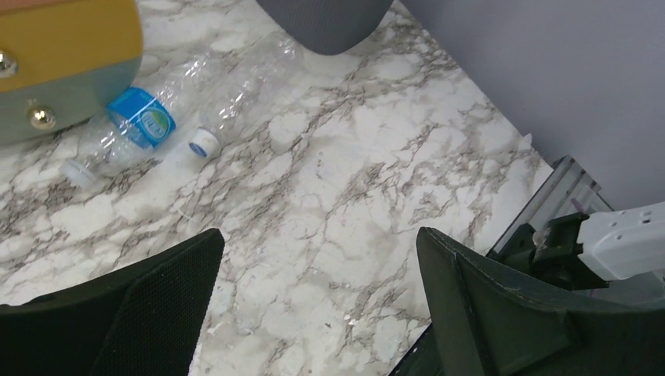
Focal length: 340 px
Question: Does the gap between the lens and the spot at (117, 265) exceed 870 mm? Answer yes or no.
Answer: no

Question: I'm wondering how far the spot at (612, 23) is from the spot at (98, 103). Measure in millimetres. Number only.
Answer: 711

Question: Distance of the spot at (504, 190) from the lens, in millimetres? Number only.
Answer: 582

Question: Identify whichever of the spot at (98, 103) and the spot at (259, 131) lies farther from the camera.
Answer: spot at (259, 131)

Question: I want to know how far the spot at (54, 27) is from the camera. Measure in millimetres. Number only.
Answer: 277

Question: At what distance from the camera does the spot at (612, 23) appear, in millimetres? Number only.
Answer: 506

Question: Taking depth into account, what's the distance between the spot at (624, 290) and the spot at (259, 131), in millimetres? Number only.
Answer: 650

